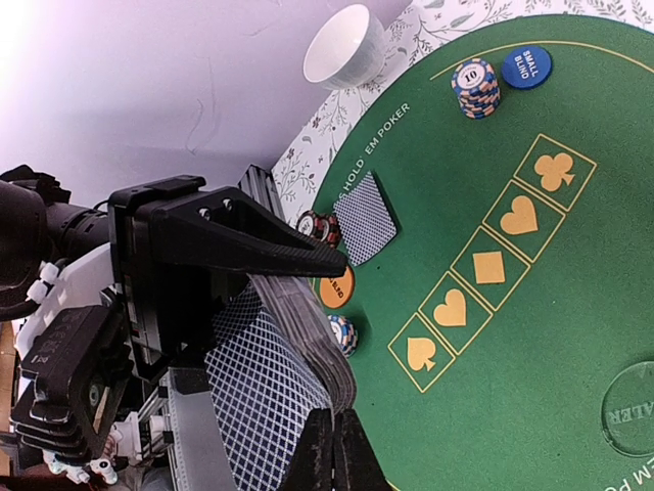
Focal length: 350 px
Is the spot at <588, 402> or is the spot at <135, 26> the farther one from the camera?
Probably the spot at <135, 26>.

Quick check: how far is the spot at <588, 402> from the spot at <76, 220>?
13.1 inches

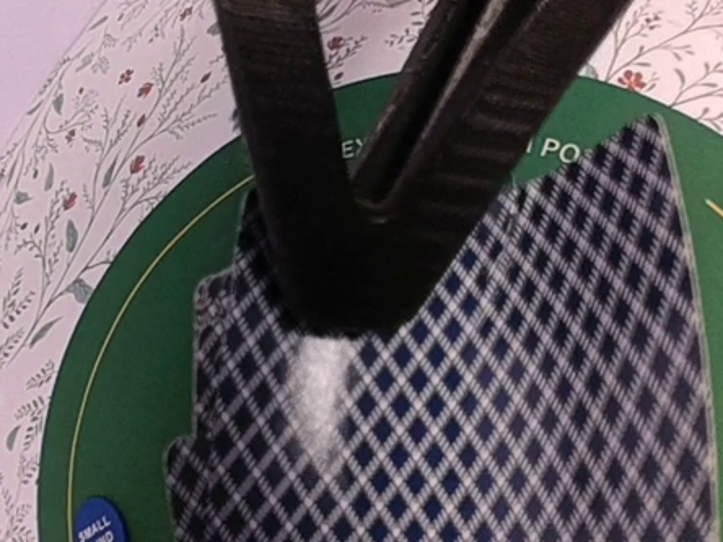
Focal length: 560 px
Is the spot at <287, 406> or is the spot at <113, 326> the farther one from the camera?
Probably the spot at <113, 326>.

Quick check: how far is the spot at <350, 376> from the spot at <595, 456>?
1.1 inches

